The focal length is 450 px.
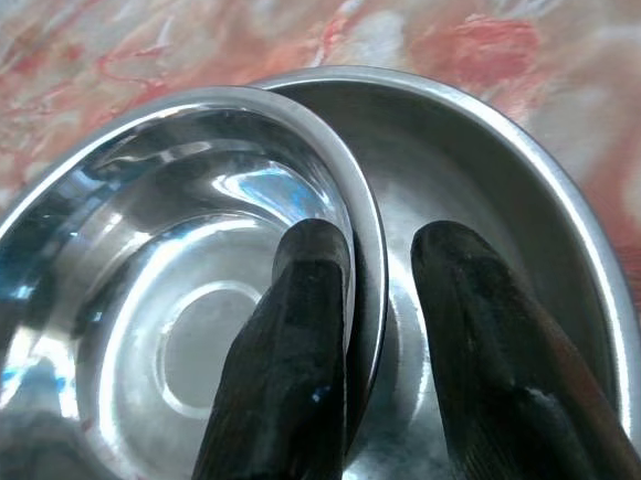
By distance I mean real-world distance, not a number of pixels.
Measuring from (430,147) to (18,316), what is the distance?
0.146 meters

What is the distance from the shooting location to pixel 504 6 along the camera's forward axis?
178mm

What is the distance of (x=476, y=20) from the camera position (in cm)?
18.1

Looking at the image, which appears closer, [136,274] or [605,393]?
[605,393]

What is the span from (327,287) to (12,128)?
339 millimetres

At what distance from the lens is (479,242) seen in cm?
8.9

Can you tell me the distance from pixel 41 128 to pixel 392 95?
0.838 ft

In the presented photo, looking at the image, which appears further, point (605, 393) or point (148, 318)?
point (148, 318)

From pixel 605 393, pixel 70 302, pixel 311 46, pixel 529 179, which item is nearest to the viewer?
pixel 605 393

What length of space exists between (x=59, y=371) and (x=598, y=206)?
176mm

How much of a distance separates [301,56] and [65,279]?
0.144 m

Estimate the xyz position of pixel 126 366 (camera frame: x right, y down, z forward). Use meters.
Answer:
(-0.066, 0.043, 0.153)

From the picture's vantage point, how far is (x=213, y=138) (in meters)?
0.139

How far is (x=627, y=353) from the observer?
0.289 ft

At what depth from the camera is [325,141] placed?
0.106 meters

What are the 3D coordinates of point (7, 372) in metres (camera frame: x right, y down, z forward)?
(-0.099, 0.042, 0.143)

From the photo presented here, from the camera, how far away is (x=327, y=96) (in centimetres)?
17.8

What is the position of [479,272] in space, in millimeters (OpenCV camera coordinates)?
(27, 5, 76)

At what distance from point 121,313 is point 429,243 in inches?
4.63

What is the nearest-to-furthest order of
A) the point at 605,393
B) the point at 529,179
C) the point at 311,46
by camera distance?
1. the point at 605,393
2. the point at 529,179
3. the point at 311,46

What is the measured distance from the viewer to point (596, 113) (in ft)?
0.458

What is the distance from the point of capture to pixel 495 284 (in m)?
0.072

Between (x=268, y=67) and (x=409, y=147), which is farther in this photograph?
(x=268, y=67)
